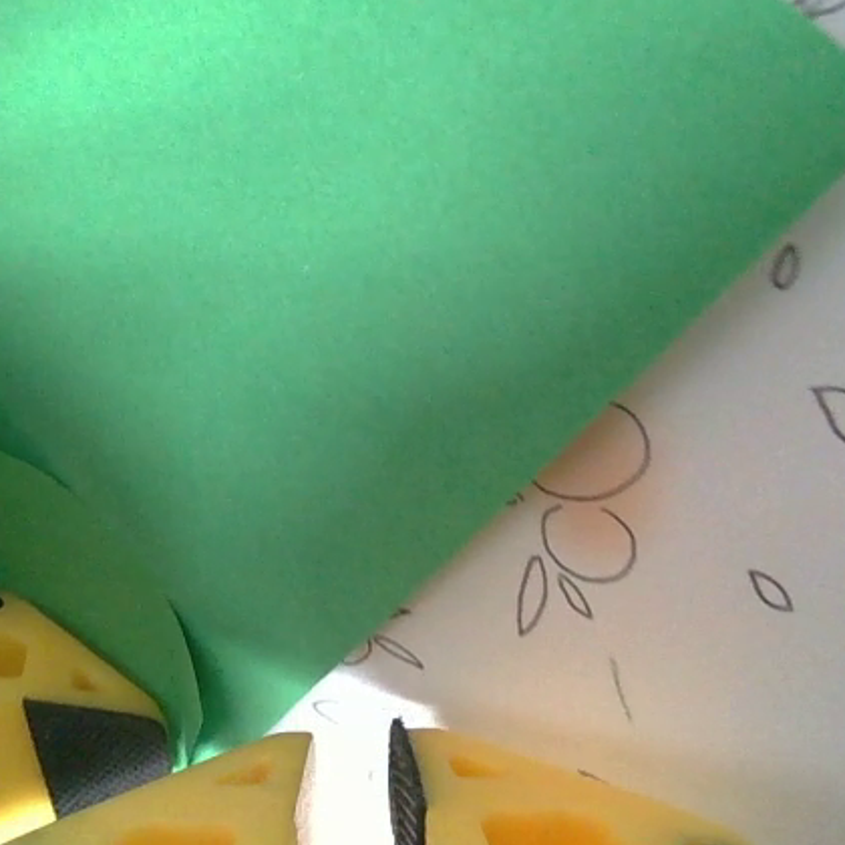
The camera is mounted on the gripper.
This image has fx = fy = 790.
What left/right and up/down correction puts the bright-green square paper sheet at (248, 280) dead ahead of the jaws? Report lengths in centimeters.
left by 1.3 / up by 5.3
How far is the bright-green square paper sheet in front of your fingers, counting only the direction they point? Report lengths in centimeters. Leave out the unit.
2.0
